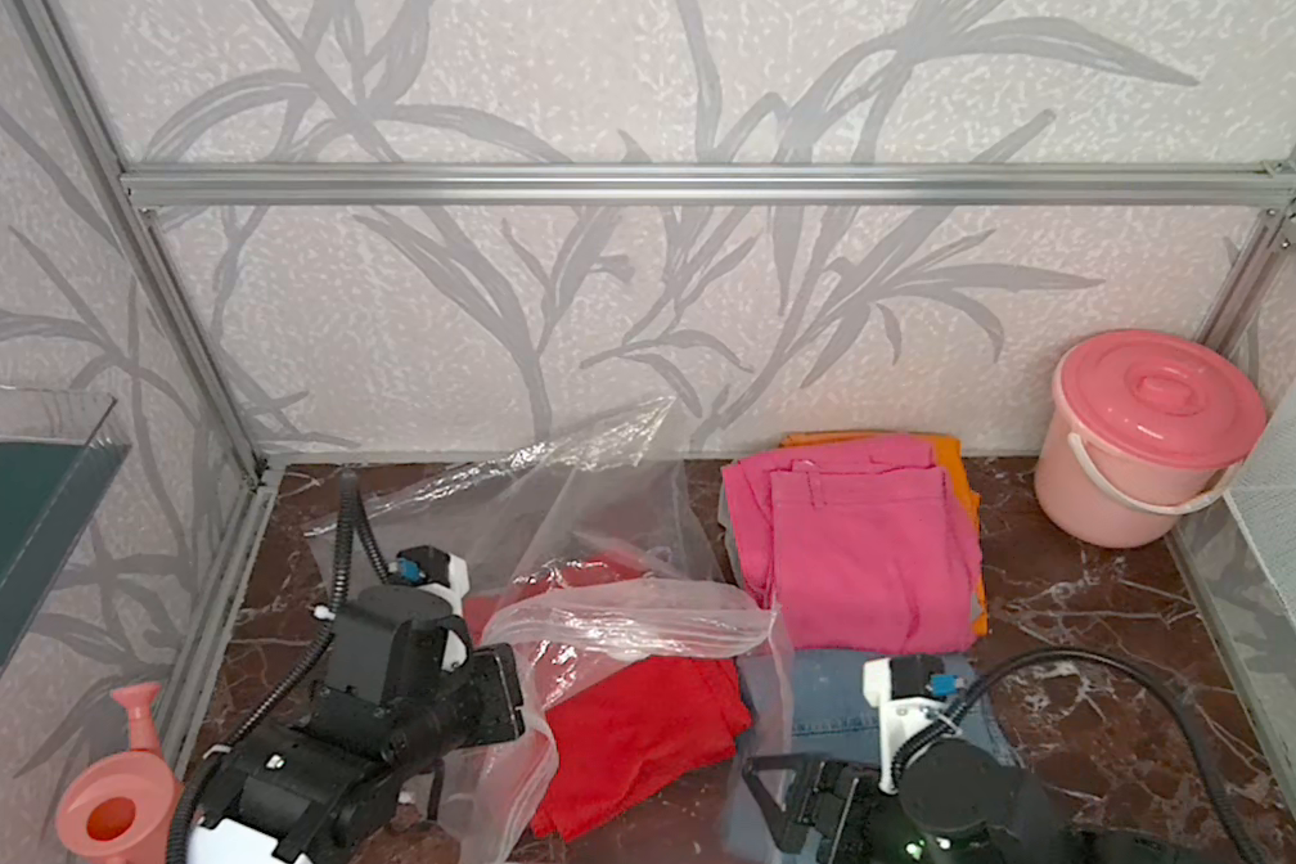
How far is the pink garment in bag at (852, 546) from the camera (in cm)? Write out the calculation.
Opposite edges: (732, 561), (973, 530)
Real size ≈ 27.2 cm
Size in the image = √((973 − 732)² + (561 − 530)²) = 243 px
Focal length ≈ 950 px
Distance from the camera = focal length × real size / size in the image = 950 × 27.2 / 243 = 106.3 cm
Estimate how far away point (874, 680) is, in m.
0.646
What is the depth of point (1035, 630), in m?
1.061
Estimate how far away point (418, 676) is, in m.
0.567
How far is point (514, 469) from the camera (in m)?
1.180
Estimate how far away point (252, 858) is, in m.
0.479
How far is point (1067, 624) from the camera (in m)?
1.066
